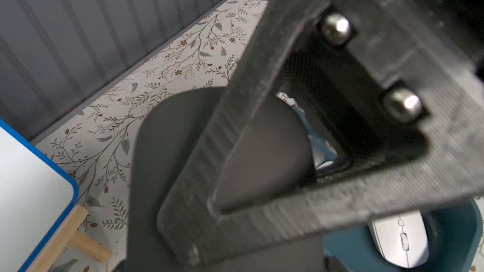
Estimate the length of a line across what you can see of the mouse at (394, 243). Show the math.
Real span ~ 5.9 cm
Edge pixels: (377, 248), (426, 235)
Span in the image = sqrt((426 - 377)**2 + (248 - 235)**2) = 51 px
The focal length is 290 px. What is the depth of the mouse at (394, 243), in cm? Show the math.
Depth = focal length * real span / span in the image = 290 * 5.9 / 51 = 33.5 cm
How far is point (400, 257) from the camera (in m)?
0.32
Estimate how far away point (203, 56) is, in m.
0.61
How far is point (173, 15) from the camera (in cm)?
67.8
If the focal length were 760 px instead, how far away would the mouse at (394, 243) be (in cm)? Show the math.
Depth = focal length * real span / span in the image = 760 * 5.9 / 51 = 87.9 cm
